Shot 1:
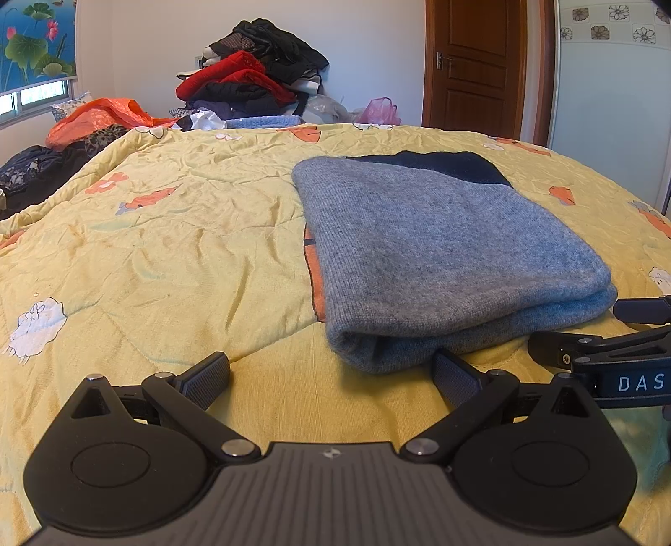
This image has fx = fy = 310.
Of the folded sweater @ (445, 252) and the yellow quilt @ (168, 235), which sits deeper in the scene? yellow quilt
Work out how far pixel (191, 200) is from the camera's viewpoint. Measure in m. 0.322
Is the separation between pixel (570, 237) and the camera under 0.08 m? No
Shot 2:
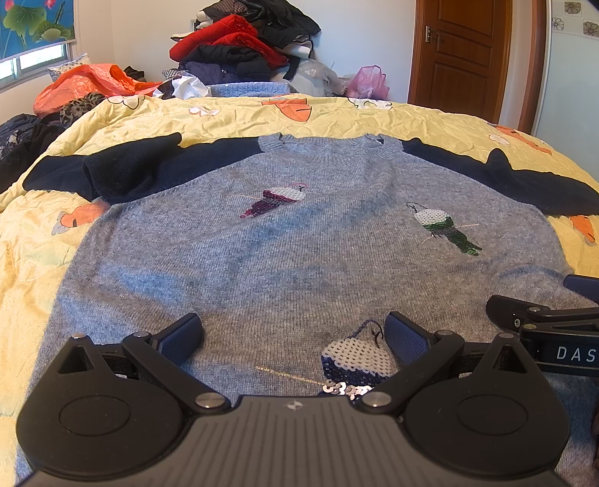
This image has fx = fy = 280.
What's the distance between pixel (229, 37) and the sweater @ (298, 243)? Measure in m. 1.557
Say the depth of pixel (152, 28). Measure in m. 1.674
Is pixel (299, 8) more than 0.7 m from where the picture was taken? Yes
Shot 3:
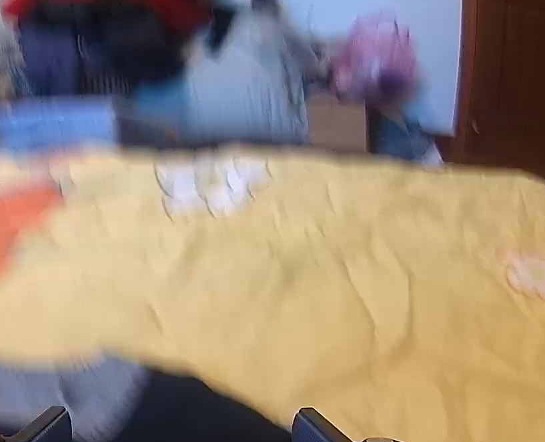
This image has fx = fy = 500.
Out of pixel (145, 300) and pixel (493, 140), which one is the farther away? pixel (493, 140)
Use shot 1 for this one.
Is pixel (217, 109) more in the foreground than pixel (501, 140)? No
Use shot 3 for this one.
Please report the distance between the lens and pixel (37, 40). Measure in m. 1.353
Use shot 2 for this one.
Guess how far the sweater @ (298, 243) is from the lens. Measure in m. 0.187
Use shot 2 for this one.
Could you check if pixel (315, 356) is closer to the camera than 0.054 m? No
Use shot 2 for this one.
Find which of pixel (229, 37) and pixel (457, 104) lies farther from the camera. pixel (457, 104)
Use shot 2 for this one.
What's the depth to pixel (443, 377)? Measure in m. 0.072
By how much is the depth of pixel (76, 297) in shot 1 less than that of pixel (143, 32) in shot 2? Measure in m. 1.506
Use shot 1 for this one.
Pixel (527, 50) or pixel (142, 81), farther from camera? pixel (142, 81)
